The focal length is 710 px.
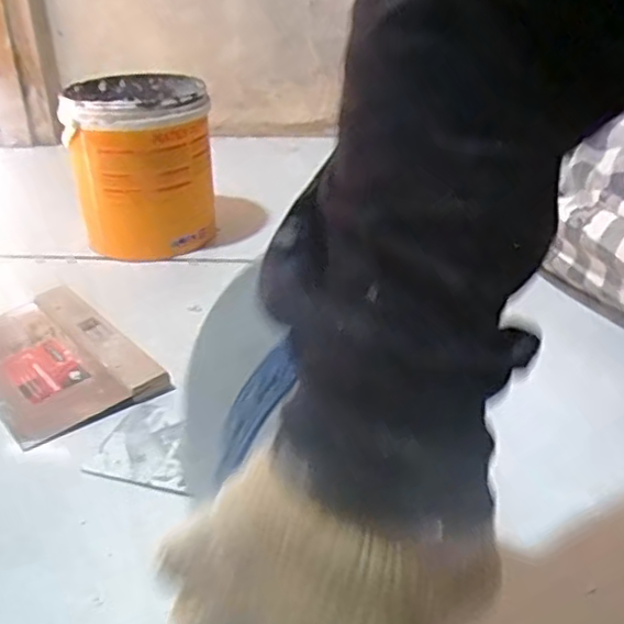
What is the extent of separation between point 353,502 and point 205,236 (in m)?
0.581

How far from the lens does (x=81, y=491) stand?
1.470ft

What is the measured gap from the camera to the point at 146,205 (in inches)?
28.85

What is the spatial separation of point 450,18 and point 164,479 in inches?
12.92

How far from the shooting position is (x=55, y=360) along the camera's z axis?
0.576 m

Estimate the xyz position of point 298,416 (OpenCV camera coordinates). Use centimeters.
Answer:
(-0.5, 3.6, 24.3)

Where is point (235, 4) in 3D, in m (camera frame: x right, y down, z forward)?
(-0.109, -0.435, 1.006)

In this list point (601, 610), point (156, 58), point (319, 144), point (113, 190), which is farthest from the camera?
point (156, 58)

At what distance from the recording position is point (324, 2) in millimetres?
1061

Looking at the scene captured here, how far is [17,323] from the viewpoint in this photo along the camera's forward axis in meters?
0.627

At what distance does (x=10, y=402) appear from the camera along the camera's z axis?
1.748 feet

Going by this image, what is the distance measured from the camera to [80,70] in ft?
3.846

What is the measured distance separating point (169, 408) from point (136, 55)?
83.5 centimetres

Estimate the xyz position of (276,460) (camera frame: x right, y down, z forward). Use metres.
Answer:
(-0.012, 0.052, 0.246)

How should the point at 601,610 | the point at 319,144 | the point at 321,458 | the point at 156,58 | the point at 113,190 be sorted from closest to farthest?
the point at 321,458 < the point at 601,610 < the point at 113,190 < the point at 319,144 < the point at 156,58

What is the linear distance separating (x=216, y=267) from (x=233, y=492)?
0.507m

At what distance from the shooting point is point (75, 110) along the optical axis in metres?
0.692

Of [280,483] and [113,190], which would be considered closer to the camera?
[280,483]

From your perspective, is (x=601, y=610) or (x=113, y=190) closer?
(x=601, y=610)

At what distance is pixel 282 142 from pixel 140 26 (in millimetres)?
301

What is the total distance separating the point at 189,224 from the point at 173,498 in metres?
0.387

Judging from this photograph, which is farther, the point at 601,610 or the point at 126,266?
the point at 126,266

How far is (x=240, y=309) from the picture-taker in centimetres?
31.6
